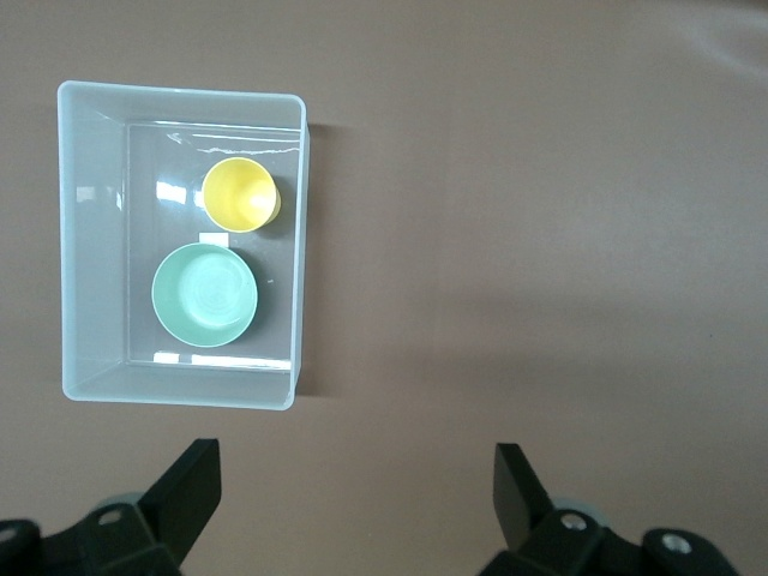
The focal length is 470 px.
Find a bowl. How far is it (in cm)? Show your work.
Position in the image: (205, 294)
Opposite edges: (151, 295), (258, 295)
Apparent size = 258 - 151 = 107 px
True size ≈ 11.9 cm
Depth = focal length * true size / apparent size = 470 * 11.9 / 107 = 52.3 cm
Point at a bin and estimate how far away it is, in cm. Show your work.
Position in the image: (90, 240)
Opposite edges: (174, 404), (184, 90)
Apparent size = sqrt((184 - 174)^2 + (404 - 90)^2) = 314 px
True size ≈ 31.9 cm
Depth = focal length * true size / apparent size = 470 * 31.9 / 314 = 47.7 cm
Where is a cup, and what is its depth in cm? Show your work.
Position in the image: (238, 193)
Opposite edges: (222, 160), (256, 229)
Apparent size = sqrt((256 - 222)^2 + (229 - 160)^2) = 77 px
True size ≈ 8.8 cm
Depth = focal length * true size / apparent size = 470 * 8.8 / 77 = 53.7 cm
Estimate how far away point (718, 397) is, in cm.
60.3
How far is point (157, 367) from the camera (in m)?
0.58
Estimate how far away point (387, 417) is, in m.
0.59
